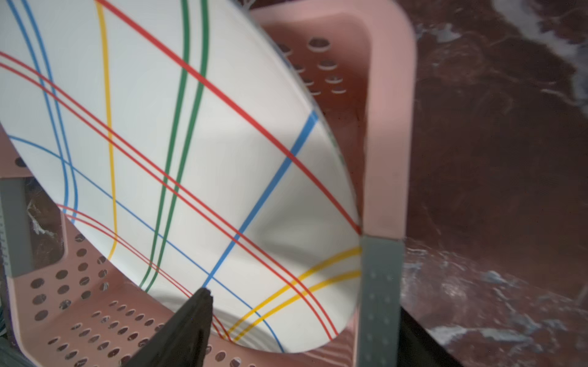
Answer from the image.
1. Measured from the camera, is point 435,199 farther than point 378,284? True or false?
true
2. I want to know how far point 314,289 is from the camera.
11.0cm
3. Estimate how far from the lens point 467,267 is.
12.4cm
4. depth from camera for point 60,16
7.7cm
